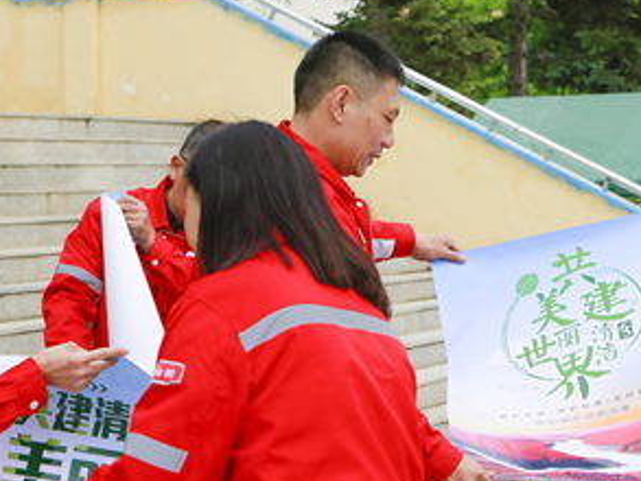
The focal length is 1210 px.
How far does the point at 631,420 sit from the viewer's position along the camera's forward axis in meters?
3.30

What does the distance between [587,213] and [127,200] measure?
19.5 feet

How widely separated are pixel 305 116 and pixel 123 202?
0.86 meters

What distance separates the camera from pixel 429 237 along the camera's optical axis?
3596 mm

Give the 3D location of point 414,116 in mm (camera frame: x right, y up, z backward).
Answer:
(754, 988, -9692)

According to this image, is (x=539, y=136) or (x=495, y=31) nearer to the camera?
(x=539, y=136)

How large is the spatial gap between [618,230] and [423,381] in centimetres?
444

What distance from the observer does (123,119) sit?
9.70 meters

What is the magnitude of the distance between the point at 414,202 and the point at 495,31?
1203 cm

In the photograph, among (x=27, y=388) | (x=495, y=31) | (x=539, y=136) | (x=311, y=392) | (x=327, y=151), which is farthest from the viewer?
(x=495, y=31)

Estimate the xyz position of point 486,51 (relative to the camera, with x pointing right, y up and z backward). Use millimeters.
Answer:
(2647, 3013, -19227)

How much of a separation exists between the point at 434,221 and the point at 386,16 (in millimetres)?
10902

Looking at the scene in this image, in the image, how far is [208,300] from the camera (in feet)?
6.51

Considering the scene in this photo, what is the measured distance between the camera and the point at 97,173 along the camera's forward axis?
854 centimetres

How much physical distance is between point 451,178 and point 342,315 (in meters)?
7.69

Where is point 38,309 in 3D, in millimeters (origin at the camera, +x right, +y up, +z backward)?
(-1534, -381, -6775)

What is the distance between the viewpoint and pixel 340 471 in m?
1.94

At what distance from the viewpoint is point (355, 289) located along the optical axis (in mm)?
2134

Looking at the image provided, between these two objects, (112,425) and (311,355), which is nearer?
(311,355)

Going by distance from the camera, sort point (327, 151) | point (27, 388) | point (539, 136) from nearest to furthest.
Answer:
point (27, 388)
point (327, 151)
point (539, 136)

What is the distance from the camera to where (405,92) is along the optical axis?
9614mm

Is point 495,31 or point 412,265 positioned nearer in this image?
point 412,265

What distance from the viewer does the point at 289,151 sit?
209 cm
